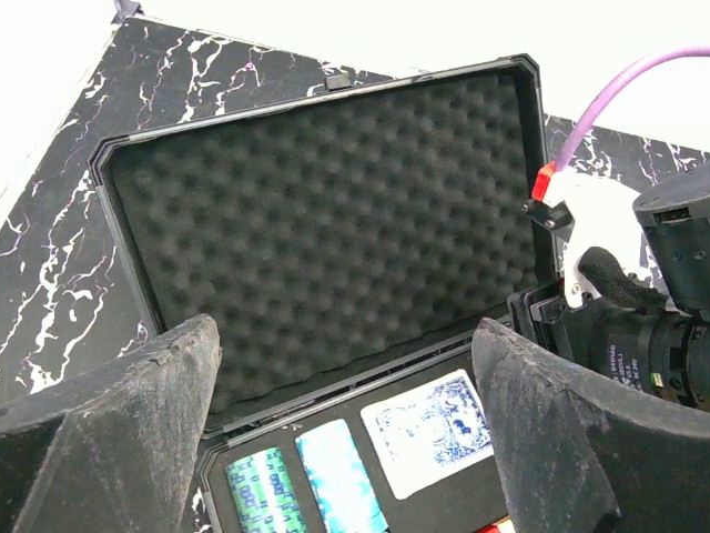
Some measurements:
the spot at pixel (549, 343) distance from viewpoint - 0.278 m
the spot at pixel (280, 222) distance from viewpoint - 0.346 m
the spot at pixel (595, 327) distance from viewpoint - 0.267 m
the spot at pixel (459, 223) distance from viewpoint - 0.402 m
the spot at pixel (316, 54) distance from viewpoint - 0.602 m
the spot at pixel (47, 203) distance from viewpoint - 0.454 m
